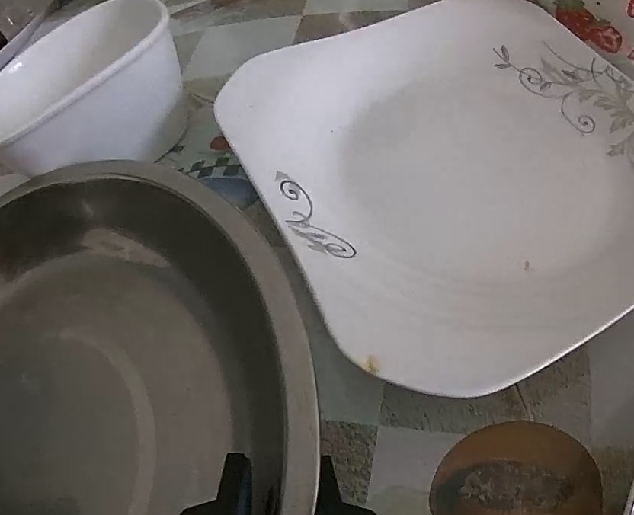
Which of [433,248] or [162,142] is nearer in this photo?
[433,248]

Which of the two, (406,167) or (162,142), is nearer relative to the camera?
(406,167)

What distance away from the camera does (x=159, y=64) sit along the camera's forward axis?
185 mm

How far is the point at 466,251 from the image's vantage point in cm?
15.2

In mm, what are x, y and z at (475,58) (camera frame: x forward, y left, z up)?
(202, -76, 98)

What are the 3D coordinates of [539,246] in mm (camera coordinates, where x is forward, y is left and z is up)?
(148, -76, 6)

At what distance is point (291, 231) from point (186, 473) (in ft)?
0.27

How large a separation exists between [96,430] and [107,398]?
0.042ft

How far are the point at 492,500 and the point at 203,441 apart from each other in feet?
0.30

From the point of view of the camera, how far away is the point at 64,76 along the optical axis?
233 millimetres

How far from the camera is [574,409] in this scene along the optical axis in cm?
12.1

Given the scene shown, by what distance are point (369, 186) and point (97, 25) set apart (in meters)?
0.19

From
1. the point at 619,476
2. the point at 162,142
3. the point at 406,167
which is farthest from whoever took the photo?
the point at 162,142

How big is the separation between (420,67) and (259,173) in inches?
4.01

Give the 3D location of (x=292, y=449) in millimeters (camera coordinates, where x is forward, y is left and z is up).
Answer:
(99, 5, -43)

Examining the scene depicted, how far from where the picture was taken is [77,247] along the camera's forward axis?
0.19 meters

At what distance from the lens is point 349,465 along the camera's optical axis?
0.12 m

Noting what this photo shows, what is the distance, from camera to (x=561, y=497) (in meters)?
0.11

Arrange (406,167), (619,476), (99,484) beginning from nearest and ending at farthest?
(619,476) → (99,484) → (406,167)

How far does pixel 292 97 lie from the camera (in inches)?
7.53

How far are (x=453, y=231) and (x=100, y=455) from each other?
145 mm

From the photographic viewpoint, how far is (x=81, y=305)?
6.92 inches

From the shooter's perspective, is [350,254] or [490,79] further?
[490,79]
